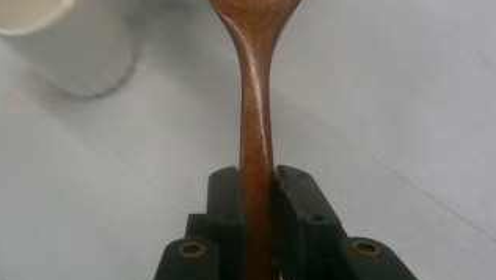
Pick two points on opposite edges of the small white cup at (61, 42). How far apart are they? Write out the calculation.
Actual size ≈ 7.4 cm
Endpoints: (2, 42), (134, 42)
Size in the image = 134 − 2 = 132 px
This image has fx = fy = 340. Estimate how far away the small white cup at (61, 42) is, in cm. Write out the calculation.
Depth = focal length × actual size / size in the image = 340 × 7.4 / 132 = 19.1 cm
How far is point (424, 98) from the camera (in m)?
0.191
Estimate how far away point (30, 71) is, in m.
0.253
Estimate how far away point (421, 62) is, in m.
0.198
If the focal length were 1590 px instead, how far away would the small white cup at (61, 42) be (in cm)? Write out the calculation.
Depth = focal length × actual size / size in the image = 1590 × 7.4 / 132 = 89.1 cm
